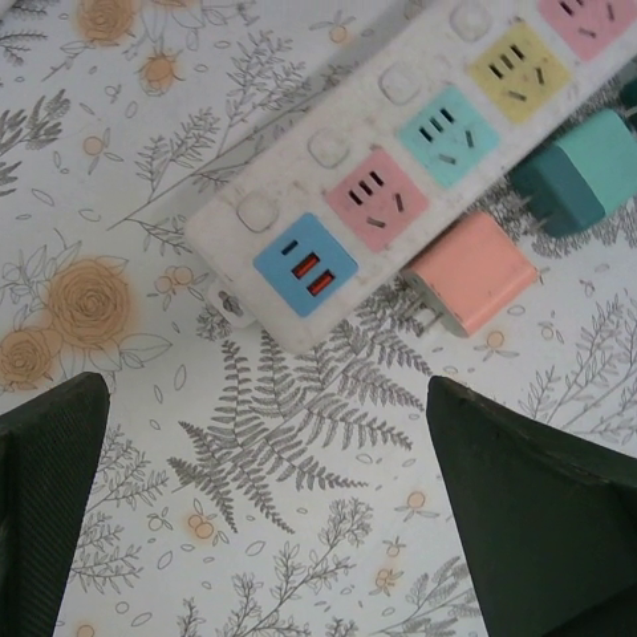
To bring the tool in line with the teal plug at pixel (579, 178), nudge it right.
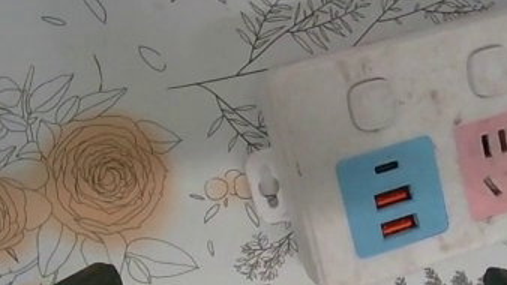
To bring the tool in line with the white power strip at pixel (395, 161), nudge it right.
